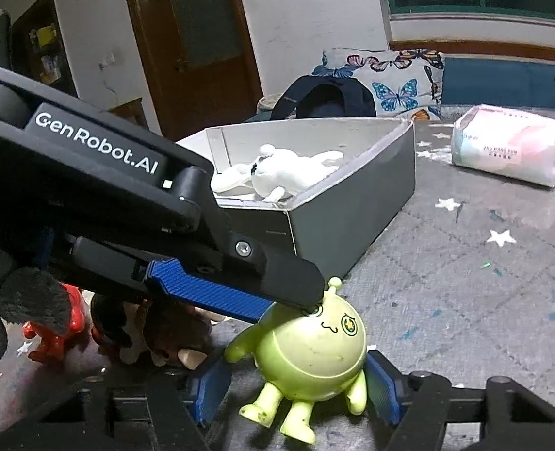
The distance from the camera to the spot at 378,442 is 131 mm.
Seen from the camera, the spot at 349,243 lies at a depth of 231 mm.
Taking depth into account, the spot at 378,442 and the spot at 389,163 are 196 mm apart.
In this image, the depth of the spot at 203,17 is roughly 2238 mm.
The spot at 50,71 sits 2784 mm from the camera.
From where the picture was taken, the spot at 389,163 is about 262 mm away.
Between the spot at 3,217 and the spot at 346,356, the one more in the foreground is the spot at 3,217.
